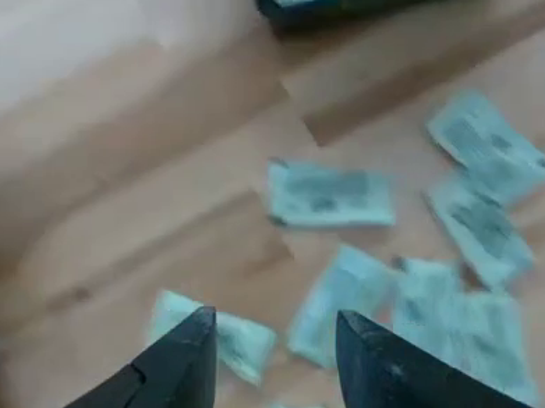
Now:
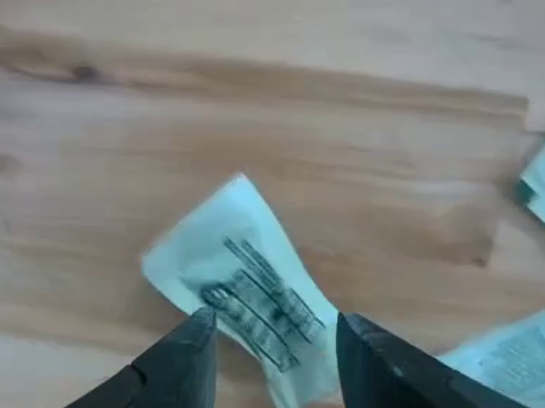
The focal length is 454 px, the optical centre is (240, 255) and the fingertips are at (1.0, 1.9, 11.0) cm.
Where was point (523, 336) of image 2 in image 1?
[332, 273]
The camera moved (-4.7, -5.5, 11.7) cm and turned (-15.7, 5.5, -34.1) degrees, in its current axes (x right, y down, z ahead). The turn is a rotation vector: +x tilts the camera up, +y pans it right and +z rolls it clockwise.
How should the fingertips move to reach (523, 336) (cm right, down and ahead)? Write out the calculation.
Same point in image 1: (332, 273)
Lens distortion: small
With the camera's turn undone = (332, 273) rotated by (15.7, -5.5, 34.1) degrees = (301, 191)
Disparity in x = 301 − 523 = -222 px
Pixels from centre = 301 − 240 = 61 px
Depth = (focal length × move right − pixels from centre × move ahead) / disparity = (454 × (-4.7) − 61 × 11.7) / (-222) = (-2133.8 − 713.7) / (-222) = -2847.5 / (-222) = 12.8 cm
Right of the camera = (x − centre x) × depth / focal length = (523 − 240) × 12.8 / 454 = 8.0 cm
Down from the camera = (y − centre y) × depth / focal length = (336 − 255) × 12.8 / 454 = 2.3 cm
Offset = (right, down, depth) − fingertips = (8.0, 2.3, 12.8) − (1.0, 1.9, 11.0) = (7.0, 0.4, 1.8) cm
Between the fingers? no
